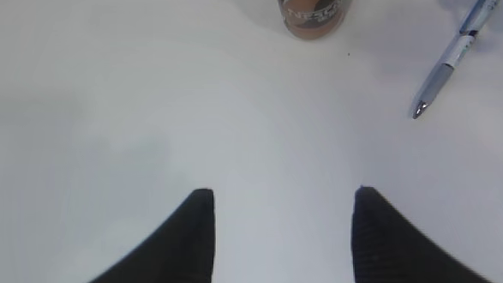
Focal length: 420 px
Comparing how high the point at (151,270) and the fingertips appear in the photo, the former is lower.
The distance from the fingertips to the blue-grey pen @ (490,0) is 34.7 centimetres.
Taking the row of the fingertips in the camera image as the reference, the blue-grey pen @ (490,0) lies above it.
